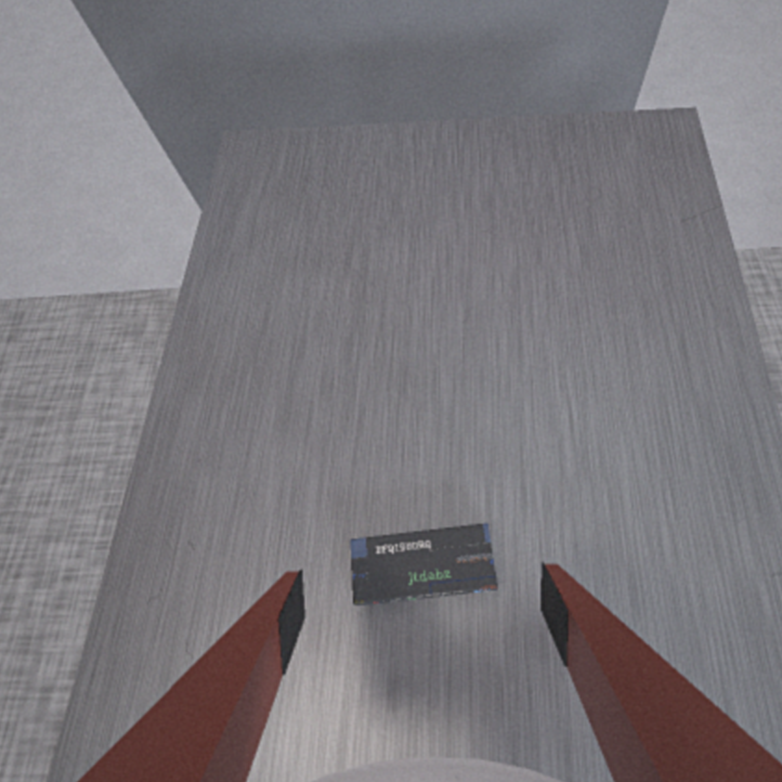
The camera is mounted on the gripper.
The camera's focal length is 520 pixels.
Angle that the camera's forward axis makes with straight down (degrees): 27°
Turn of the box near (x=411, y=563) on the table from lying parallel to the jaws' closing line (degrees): 4°
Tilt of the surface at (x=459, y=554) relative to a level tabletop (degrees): 0°
